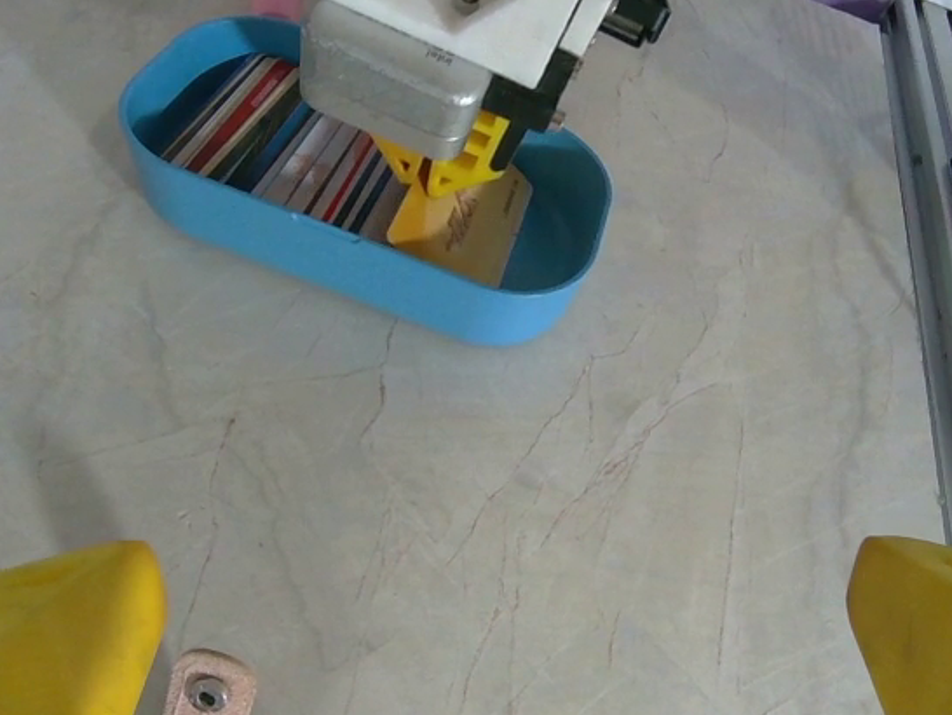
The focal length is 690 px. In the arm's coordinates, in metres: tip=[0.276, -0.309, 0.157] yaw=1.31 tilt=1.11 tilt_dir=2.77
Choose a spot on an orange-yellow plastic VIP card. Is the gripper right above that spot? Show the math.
Orange-yellow plastic VIP card: at (464, 231)
Going straight down, the gripper lands at: (404, 713)
Gap right in the picture ≈ 0.009 m
Gap up in the picture ≈ 0.169 m
Picture right, in the arm's axes = (cos(yaw), sin(yaw)) = (cos(1.31), sin(1.31)) = (0.258, 0.966)
Picture up, in the arm's axes = (-sin(yaw), cos(yaw)) = (-0.966, 0.258)
Move = gap right × picture right + gap up × picture up = 0.009 × (0.258, 0.966) + 0.169 × (-0.966, 0.258) = (-0.161, 0.052) m
Goal = tip + move = (0.276, -0.309) + (-0.161, 0.052) = (0.115, -0.257) m
Distance to move = √((-0.161)² + 0.052²) = 0.169 m
Lined up (within 0.02 m)? 0.169 ≥ 0.02, so no
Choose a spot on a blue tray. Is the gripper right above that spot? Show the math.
Blue tray: at (569, 208)
Going straight down, the gripper lands at: (404, 713)
Gap right in the picture ≈ 0.057 m
Gap up in the picture ≈ 0.197 m
Picture right, in the arm's axes = (cos(yaw), sin(yaw)) = (cos(1.31), sin(1.31)) = (0.258, 0.966)
Picture up, in the arm's axes = (-sin(yaw), cos(yaw)) = (-0.966, 0.258)
Move = gap right × picture right + gap up × picture up = 0.057 × (0.258, 0.966) + 0.197 × (-0.966, 0.258) = (-0.176, 0.106) m
Goal = tip + move = (0.276, -0.309) + (-0.176, 0.106) = (0.100, -0.203) m
Distance to move = √((-0.176)² + 0.106²) = 0.205 m
Lined up (within 0.02 m)? 0.205 ≥ 0.02, so no
